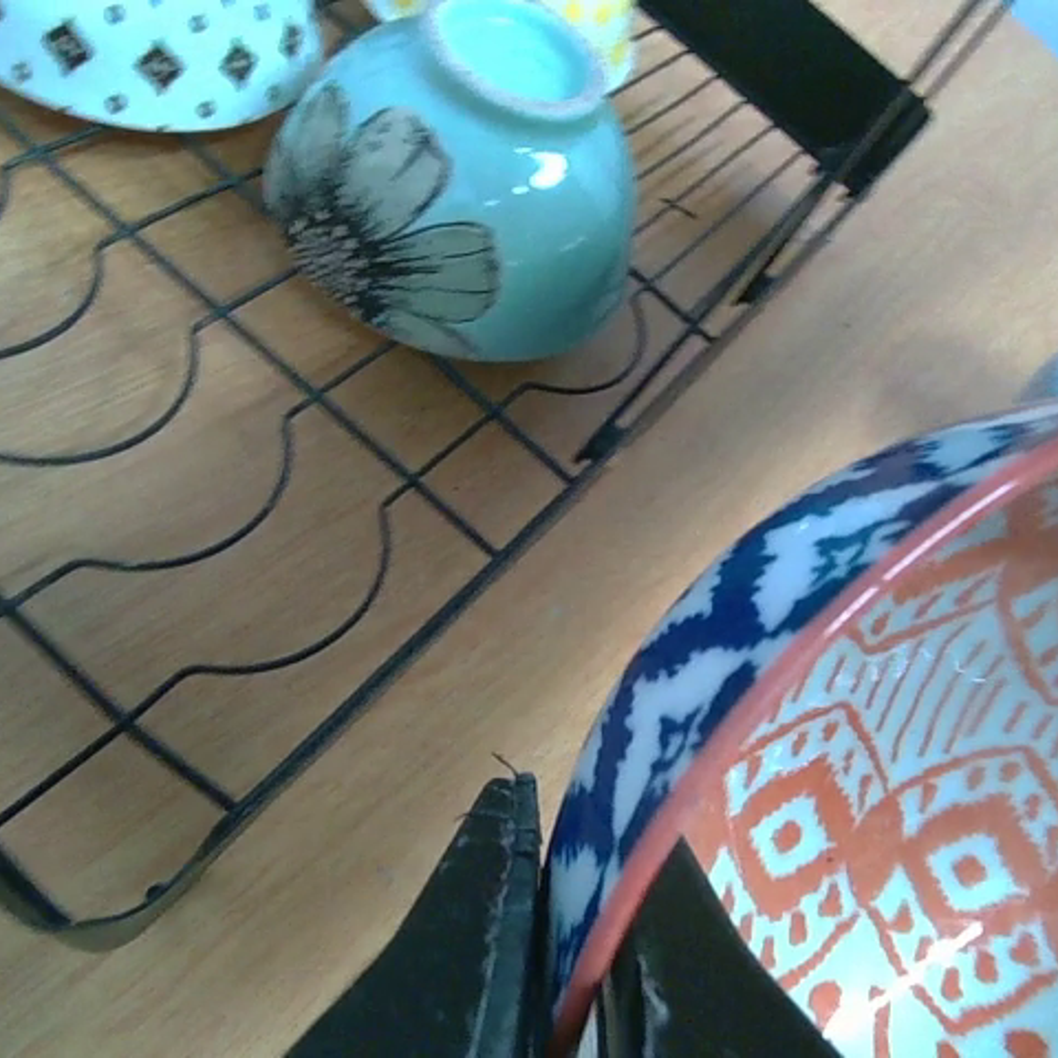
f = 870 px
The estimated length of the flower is 8.2cm.
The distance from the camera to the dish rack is 21.0cm.
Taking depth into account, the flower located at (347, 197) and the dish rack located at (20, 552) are 12.3cm apart.
